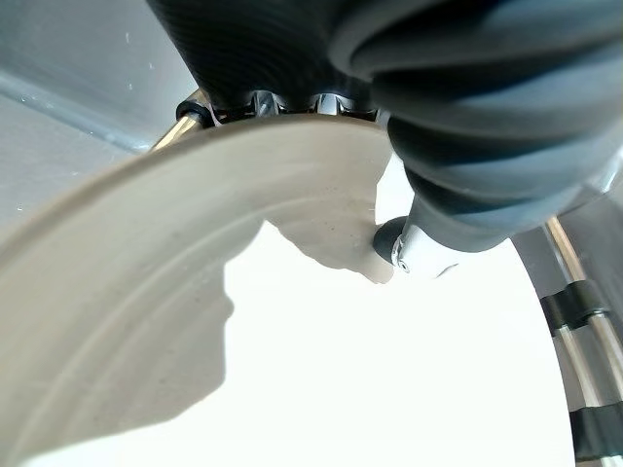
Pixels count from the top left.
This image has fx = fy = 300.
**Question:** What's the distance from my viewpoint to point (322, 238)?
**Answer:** 125 millimeters

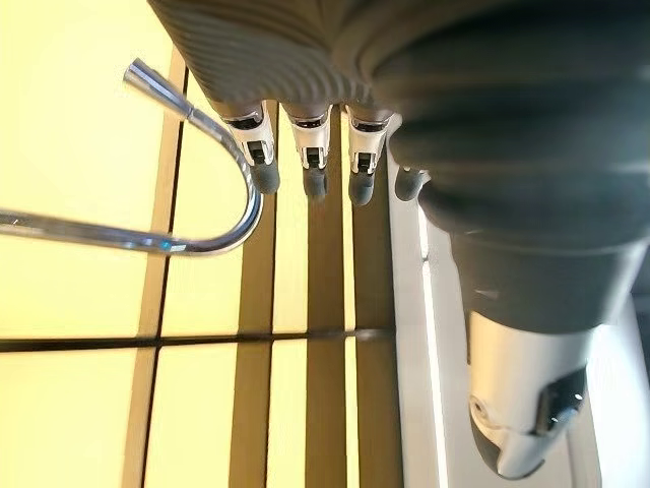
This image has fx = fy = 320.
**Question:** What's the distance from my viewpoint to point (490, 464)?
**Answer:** 86 millimeters

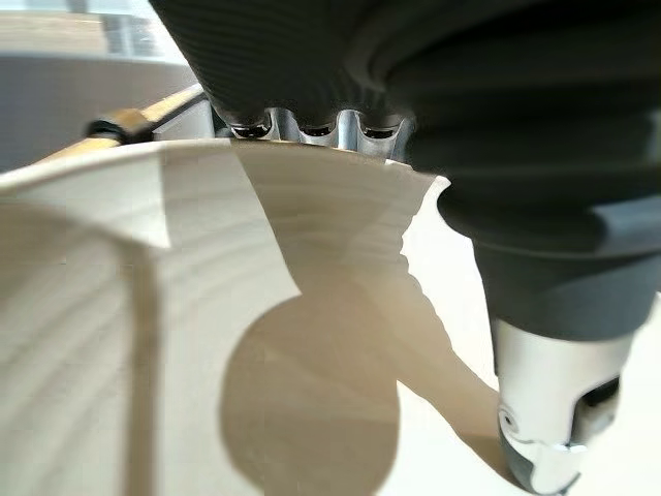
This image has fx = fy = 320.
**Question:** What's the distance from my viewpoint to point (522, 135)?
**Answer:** 53 millimeters

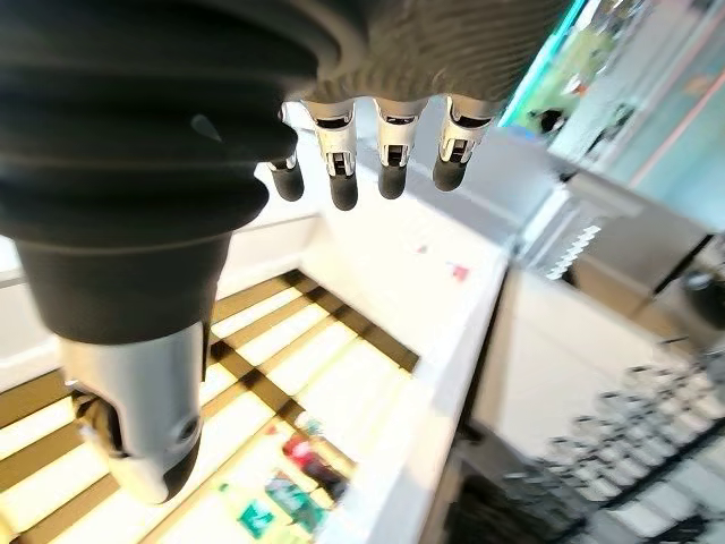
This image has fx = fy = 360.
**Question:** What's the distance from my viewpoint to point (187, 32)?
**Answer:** 44 millimeters

